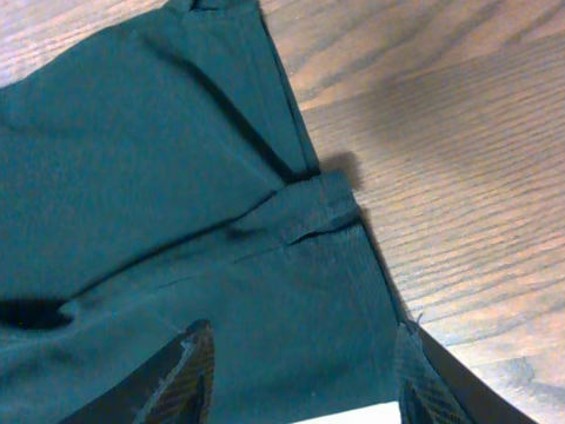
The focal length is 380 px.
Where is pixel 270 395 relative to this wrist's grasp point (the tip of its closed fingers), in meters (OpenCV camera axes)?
(-0.013, 0.083, 0.152)

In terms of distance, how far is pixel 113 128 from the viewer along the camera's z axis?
0.281 meters

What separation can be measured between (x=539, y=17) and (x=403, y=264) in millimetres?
169

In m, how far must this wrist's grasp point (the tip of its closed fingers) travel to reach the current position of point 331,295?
0.147

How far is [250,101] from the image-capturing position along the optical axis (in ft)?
0.844

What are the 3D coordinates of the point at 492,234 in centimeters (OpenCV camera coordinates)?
(12.6, 1.4, 22.0)

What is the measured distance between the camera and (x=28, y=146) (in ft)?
0.976

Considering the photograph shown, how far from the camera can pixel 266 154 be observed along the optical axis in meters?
0.253

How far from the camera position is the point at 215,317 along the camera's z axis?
259 millimetres

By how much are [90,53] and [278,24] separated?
14.2 centimetres

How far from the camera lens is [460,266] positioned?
22.4 centimetres

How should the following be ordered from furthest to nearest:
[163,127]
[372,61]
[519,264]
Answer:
[163,127], [372,61], [519,264]

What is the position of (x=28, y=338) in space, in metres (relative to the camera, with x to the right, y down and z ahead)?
(-0.179, 0.090, 0.280)

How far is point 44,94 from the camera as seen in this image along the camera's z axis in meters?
0.295

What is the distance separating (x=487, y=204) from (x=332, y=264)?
0.330ft

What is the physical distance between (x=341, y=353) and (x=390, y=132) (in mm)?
142

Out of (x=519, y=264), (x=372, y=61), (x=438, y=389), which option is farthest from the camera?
(x=372, y=61)

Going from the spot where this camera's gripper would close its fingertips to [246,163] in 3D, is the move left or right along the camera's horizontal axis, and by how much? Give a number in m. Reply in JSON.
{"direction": "left", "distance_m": 0.029}

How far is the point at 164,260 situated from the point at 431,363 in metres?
0.221

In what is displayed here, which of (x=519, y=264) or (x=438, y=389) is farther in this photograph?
(x=519, y=264)

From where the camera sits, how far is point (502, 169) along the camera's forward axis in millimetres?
220

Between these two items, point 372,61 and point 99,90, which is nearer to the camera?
point 372,61

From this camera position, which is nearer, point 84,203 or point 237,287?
point 237,287

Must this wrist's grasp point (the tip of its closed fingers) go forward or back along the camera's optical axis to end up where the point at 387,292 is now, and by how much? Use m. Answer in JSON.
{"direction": "forward", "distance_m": 0.135}

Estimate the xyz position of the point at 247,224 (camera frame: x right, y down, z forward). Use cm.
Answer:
(-2.2, 0.8, 25.4)

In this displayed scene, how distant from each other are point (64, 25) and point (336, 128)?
8.74 inches

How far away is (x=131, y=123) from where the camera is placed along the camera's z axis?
0.277 meters
